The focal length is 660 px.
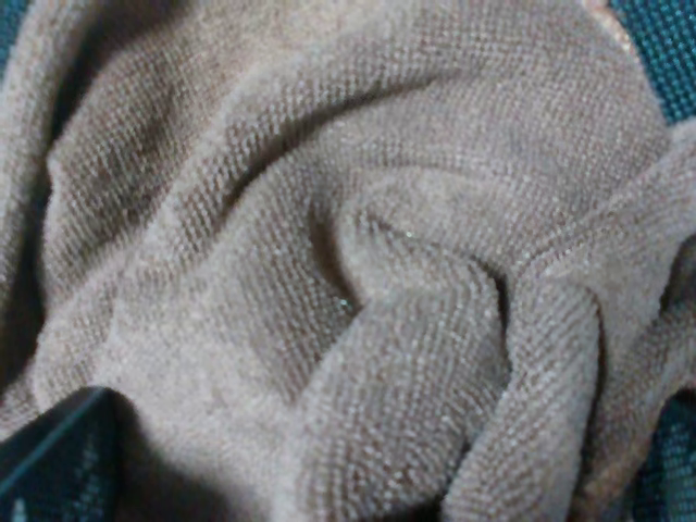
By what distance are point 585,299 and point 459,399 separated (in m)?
0.024

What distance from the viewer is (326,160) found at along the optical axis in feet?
0.354

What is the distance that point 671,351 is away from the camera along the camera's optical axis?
0.099 m

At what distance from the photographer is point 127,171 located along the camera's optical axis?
12.0 cm

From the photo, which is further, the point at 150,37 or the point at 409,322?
the point at 150,37

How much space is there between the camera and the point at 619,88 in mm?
105

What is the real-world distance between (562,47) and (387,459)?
68 millimetres

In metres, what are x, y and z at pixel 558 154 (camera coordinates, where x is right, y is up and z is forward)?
(0.032, 0.017, 0.103)

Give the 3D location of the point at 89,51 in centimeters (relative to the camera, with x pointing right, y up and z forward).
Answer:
(-4.3, 3.5, 11.1)

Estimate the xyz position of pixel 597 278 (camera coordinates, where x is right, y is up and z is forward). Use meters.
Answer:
(0.036, -0.002, 0.097)

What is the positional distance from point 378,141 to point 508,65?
0.075 feet

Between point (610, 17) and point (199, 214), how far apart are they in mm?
77

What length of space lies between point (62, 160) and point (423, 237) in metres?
0.062

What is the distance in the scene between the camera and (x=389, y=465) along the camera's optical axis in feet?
0.267

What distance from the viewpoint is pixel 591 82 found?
10.4 centimetres

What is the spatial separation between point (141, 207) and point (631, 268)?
0.085m

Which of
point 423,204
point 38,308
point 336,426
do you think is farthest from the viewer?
point 38,308

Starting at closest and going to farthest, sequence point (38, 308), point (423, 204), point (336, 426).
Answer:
point (336, 426) < point (423, 204) < point (38, 308)

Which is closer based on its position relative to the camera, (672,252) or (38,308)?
(672,252)

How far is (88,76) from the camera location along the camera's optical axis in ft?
0.372

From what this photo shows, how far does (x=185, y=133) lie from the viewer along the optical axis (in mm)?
124

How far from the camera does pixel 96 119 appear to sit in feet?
0.375

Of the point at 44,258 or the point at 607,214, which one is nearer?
the point at 607,214
